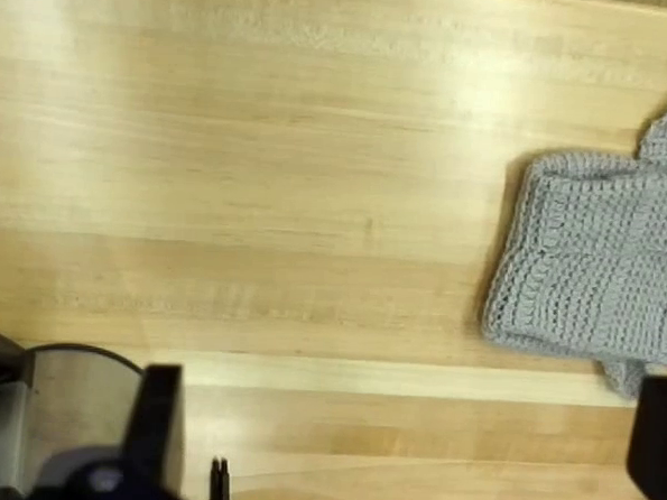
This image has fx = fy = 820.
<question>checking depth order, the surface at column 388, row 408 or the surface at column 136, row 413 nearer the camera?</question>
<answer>surface at column 136, row 413</answer>
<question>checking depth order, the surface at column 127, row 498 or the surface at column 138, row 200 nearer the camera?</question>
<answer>surface at column 127, row 498</answer>
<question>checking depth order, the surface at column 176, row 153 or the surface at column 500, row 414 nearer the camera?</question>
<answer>surface at column 176, row 153</answer>
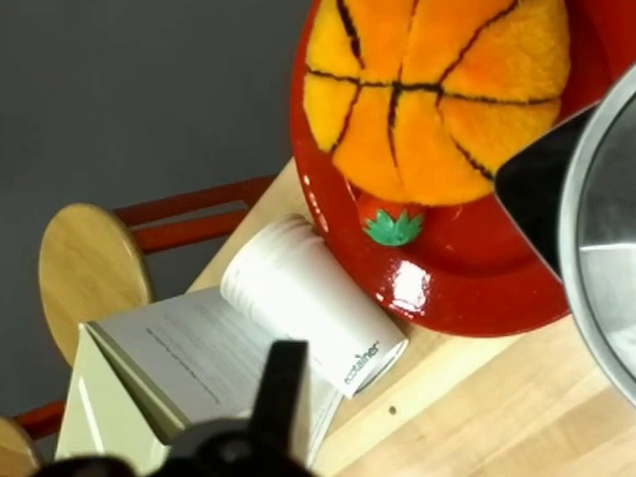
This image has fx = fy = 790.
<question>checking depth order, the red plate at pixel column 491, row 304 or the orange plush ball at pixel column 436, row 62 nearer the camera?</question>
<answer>orange plush ball</answer>
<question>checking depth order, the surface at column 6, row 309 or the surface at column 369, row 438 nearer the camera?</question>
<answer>surface at column 369, row 438</answer>
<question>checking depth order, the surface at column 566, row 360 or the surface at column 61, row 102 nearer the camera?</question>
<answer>surface at column 566, row 360</answer>
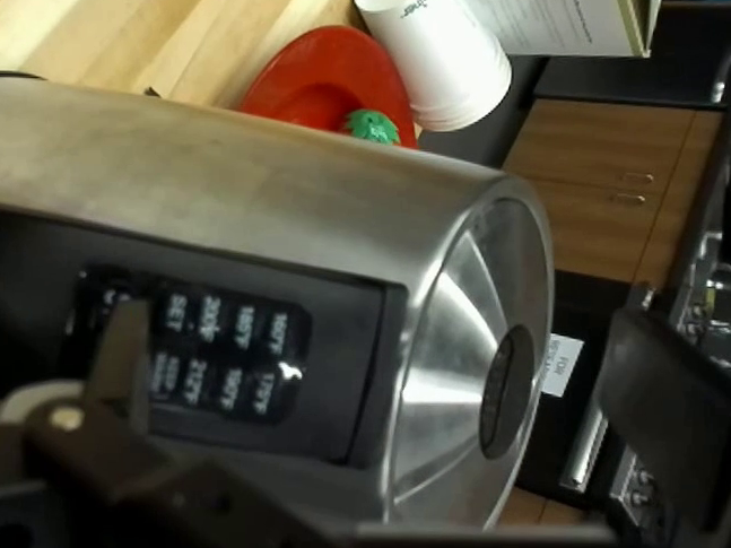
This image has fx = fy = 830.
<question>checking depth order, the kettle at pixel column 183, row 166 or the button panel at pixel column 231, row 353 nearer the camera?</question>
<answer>button panel</answer>
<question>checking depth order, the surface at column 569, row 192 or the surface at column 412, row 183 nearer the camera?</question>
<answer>surface at column 412, row 183</answer>
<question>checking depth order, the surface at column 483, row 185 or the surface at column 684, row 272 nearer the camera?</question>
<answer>surface at column 483, row 185</answer>
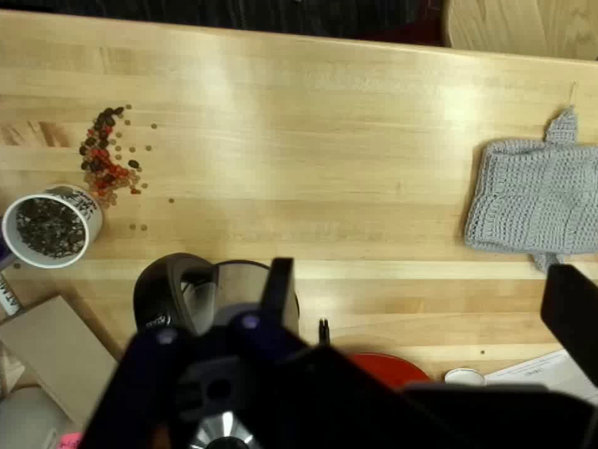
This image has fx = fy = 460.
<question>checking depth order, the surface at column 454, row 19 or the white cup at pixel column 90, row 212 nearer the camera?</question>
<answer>white cup at pixel column 90, row 212</answer>
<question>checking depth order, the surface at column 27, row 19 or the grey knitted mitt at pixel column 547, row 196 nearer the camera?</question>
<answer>surface at column 27, row 19</answer>
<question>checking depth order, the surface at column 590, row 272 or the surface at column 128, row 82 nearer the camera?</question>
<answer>surface at column 128, row 82</answer>
